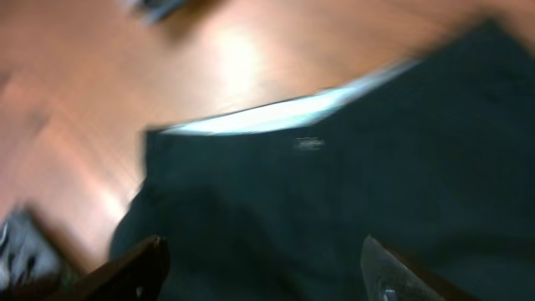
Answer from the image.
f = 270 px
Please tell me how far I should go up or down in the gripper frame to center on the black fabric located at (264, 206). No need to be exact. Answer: Down 0.12 m.
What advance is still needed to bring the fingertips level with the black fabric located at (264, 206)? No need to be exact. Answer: About 0.19 m.
